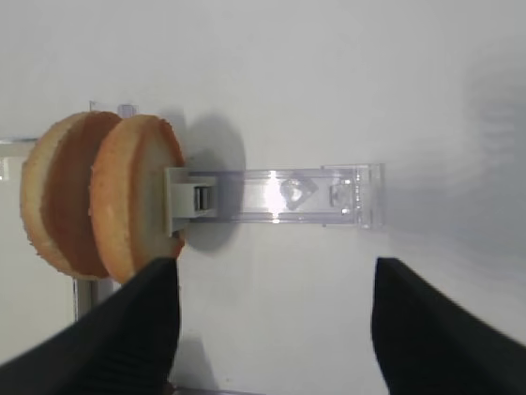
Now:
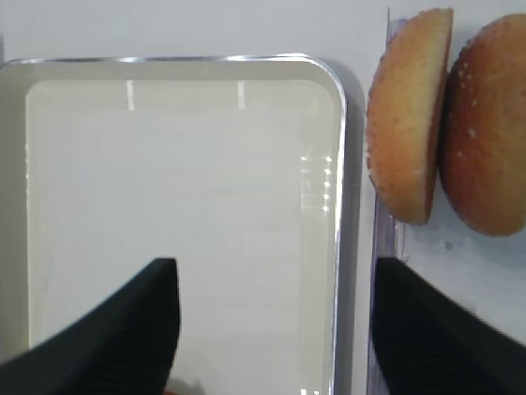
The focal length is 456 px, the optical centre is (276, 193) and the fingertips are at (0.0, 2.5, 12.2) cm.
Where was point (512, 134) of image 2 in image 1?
[97, 213]
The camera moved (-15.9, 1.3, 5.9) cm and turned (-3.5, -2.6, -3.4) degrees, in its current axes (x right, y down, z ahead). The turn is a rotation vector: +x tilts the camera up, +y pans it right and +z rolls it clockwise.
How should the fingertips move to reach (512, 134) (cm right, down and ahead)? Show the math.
Same point in image 1: (97, 213)
Lens distortion: small
Without the rotation = (97, 213) rotated by (3.5, 2.6, 3.4) degrees = (120, 175)
Disparity in x = 120 - 512 = -392 px
Pixels from centre = 120 - 276 = -156 px
Depth = (focal length × move right - pixels from centre × move ahead) / disparity = (456 × (-15.9) - (-156) × 5.9) / (-392) = (-7250.4 - (-920.4)) / (-392) = -6330 / (-392) = 16.1 cm
Right of the camera = (x - centre x) × depth / focal length = (512 - 276) × 16.1 / 456 = 8.3 cm
Down from the camera = (y - centre y) × depth / focal length = (134 - 193) × 16.1 / 456 = -2.1 cm
Offset = (right, down, depth) - fingertips = (8.3, -2.1, 16.1) - (0.0, 2.5, 12.2) = (8.3, -4.6, 3.9) cm
Between the fingers? no
